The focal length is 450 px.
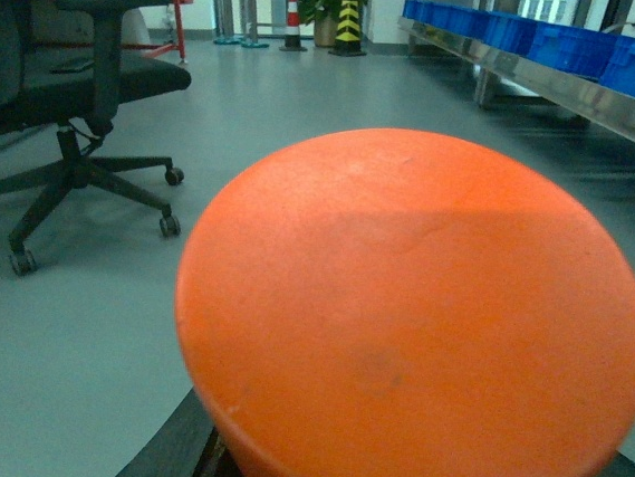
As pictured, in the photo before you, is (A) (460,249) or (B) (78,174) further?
(B) (78,174)

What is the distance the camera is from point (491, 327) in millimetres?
65

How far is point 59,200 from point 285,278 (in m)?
1.356

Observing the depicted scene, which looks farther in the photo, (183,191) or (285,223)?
(183,191)

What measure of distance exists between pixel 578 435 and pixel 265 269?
1.94 inches

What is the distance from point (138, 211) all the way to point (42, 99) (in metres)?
0.464

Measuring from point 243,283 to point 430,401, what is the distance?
0.106 feet

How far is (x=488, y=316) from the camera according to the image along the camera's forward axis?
0.066 metres

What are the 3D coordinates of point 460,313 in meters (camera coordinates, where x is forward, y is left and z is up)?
(0.067, -0.021, -0.011)

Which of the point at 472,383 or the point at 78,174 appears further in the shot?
the point at 78,174

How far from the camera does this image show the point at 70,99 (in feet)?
3.400

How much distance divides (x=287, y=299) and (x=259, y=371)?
1.1 cm

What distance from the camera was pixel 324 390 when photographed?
0.200ft

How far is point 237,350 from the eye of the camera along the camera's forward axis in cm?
6.5

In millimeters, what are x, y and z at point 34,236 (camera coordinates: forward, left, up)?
(1260, 798, 6)

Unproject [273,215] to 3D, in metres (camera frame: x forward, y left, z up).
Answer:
(0.076, 0.007, 0.004)

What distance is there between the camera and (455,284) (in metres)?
0.069

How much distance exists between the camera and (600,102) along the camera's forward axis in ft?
4.507

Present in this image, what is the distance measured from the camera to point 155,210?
4.637 ft

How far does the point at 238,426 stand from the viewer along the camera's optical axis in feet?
0.196

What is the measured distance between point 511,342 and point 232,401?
0.133 feet
